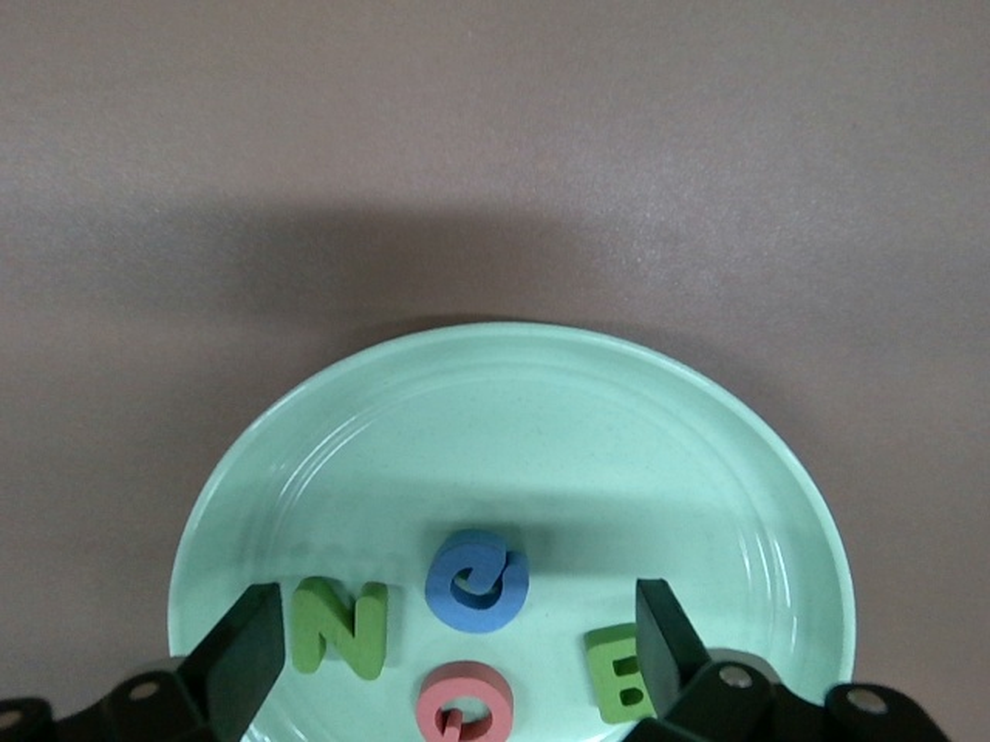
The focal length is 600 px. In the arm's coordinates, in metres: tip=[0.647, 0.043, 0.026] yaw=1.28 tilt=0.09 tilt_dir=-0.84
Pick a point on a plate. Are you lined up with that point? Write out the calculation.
Plate: pixel (568, 441)
Where the gripper would land: (465, 557)
Error right in the picture: about 0.031 m
Error up in the picture: about 0.034 m
Picture right, in the arm's axes = (cos(yaw), sin(yaw)) = (cos(1.28), sin(1.28)) = (0.287, 0.958)
Picture up, in the arm's axes = (-sin(yaw), cos(yaw)) = (-0.958, 0.287)
Move = error right * picture right + error up * picture up = 0.031 * (0.287, 0.958) + 0.034 * (-0.958, 0.287) = (-0.024, 0.039) m
New position = tip + move = (0.647, 0.043) + (-0.024, 0.039) = (0.623, 0.082) m
Distance to move = sqrt((-0.024)^2 + 0.039^2) = 0.046 m
Lined up (within 0.02 m)? 0.046 >= 0.02, so no
